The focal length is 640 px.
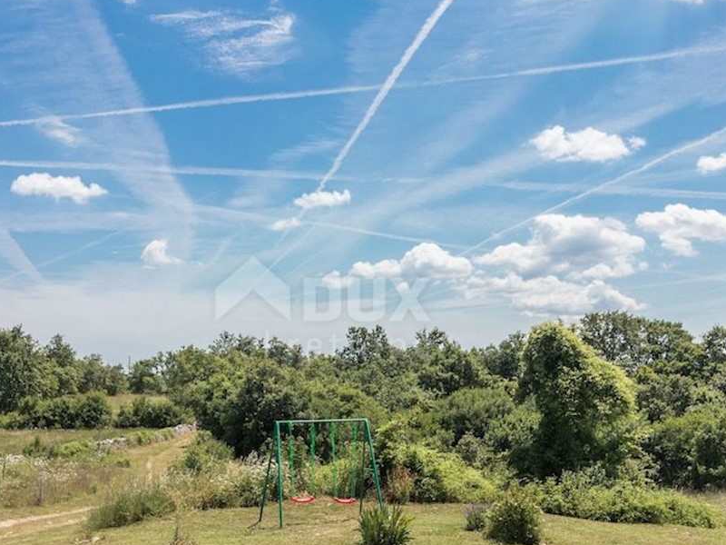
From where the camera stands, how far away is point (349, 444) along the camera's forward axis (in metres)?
21.7

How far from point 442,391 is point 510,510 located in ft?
101

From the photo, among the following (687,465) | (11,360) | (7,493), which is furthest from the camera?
(11,360)

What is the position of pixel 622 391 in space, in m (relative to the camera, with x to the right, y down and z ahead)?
(7.20, 3.36, 18.02)

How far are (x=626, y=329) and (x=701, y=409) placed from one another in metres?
24.7

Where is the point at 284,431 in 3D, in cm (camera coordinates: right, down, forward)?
(-327, 663, 2586)

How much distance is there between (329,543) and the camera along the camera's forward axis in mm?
10696

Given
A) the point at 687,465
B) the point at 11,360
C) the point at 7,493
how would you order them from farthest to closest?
the point at 11,360
the point at 687,465
the point at 7,493

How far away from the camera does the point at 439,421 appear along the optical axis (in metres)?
25.4

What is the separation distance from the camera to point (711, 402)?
30.2 metres

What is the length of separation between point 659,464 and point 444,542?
18.0 meters

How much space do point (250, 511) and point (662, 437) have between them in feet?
59.6

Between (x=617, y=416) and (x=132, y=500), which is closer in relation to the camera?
(x=132, y=500)

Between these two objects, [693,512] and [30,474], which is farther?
[30,474]

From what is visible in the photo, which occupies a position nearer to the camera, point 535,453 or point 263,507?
point 263,507

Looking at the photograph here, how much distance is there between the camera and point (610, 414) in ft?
58.8

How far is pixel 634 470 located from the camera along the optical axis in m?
18.0

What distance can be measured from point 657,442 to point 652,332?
91.3ft

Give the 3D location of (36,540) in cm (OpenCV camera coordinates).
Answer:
(-650, 535, 1200)

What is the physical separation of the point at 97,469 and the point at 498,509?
17.2 m

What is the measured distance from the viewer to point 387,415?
2736cm

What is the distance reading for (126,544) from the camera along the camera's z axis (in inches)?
427

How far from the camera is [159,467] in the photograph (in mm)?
26452
